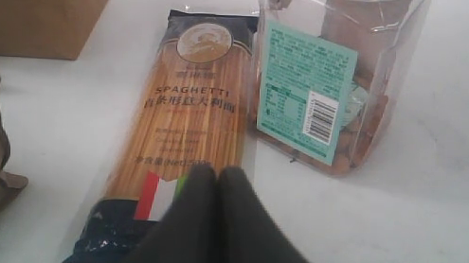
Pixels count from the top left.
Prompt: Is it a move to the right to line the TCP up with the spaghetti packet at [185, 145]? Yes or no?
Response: No.

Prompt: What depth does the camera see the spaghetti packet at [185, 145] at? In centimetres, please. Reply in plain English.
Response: Measured from the camera, the spaghetti packet at [185, 145] is 32.9 centimeters away.

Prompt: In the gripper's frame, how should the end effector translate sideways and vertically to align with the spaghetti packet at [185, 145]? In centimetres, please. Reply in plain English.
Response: To line the gripper up with the spaghetti packet at [185, 145] in its own frame, it should move 2.0 centimeters left and 8.9 centimeters down.

